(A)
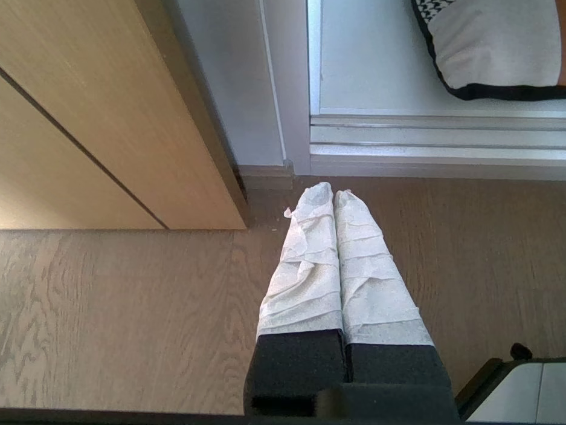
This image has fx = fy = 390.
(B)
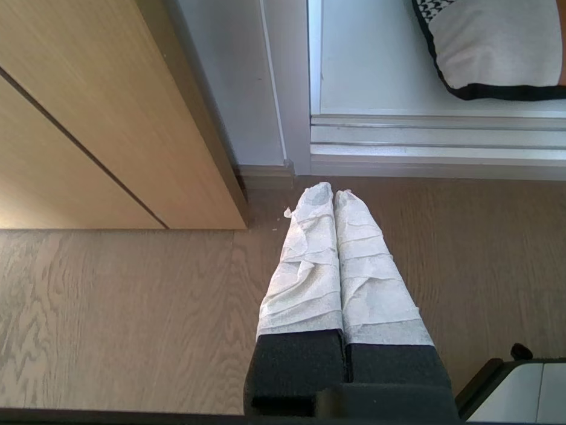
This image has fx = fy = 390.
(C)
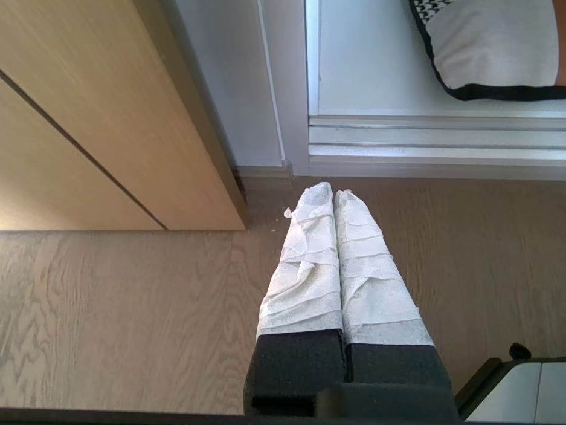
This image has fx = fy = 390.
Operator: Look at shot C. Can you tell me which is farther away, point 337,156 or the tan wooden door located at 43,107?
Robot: Point 337,156 is the more distant one.
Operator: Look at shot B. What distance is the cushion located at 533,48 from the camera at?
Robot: 26 inches.
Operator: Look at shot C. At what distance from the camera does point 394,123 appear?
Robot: Approximately 31 inches.
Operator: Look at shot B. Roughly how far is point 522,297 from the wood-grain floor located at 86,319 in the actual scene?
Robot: ~32 inches
